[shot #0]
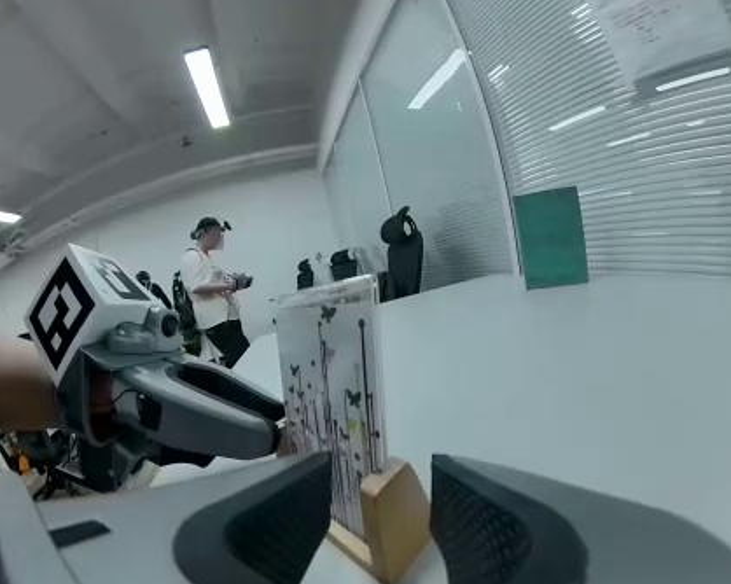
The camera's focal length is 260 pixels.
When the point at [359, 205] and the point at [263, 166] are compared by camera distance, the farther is the point at [263, 166].
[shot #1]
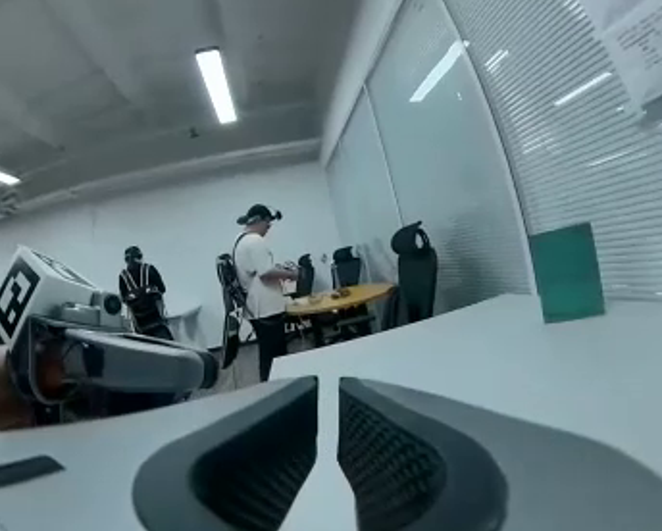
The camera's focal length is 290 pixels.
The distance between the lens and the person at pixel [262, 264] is 236.5 centimetres.
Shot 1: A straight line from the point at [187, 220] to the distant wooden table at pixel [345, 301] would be 317.2 centimetres long.
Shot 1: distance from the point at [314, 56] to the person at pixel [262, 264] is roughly 284.2 centimetres
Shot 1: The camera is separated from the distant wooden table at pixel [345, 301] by 231.7 centimetres.
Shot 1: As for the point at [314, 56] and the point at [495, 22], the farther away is the point at [314, 56].
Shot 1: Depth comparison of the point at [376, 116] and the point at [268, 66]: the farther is the point at [268, 66].
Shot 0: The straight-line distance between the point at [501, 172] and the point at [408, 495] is 113.3 centimetres.
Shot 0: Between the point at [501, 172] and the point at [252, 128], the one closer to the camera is the point at [501, 172].
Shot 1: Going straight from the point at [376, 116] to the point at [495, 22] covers 145.0 centimetres.
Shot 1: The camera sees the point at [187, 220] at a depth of 421.3 centimetres.
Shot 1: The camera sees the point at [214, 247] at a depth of 426.5 centimetres.
